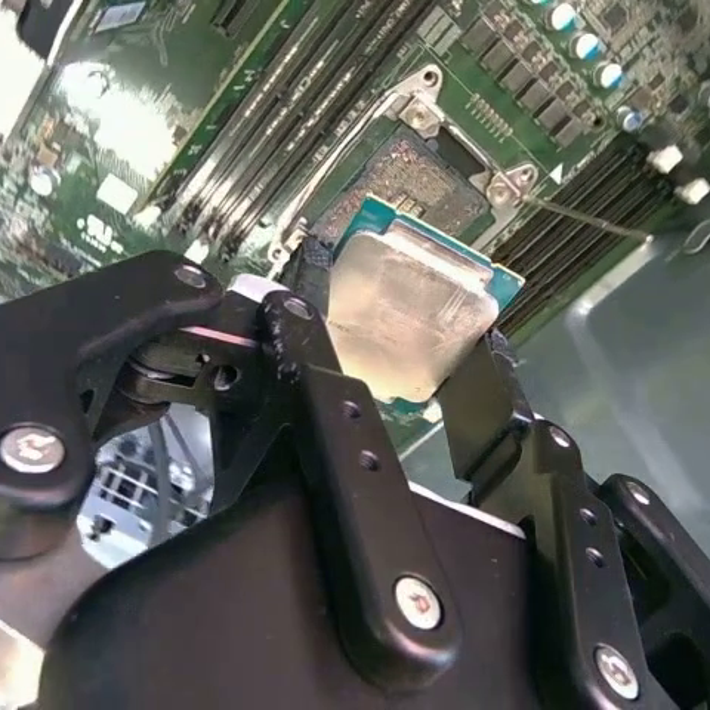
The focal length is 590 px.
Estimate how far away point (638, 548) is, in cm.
10.2
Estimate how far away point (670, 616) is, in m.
0.093
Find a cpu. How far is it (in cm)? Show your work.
Pixel: (408, 314)
Edge pixels: (330, 270), (470, 349)
Span in pixels = √((470 − 330)² + (349 − 270)²) = 161 px
Real span ≈ 4.1 cm
Distance from the camera = focal length × real span / span in pixels = 590 × 4.1 / 161 = 15.0 cm
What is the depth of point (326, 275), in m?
0.133
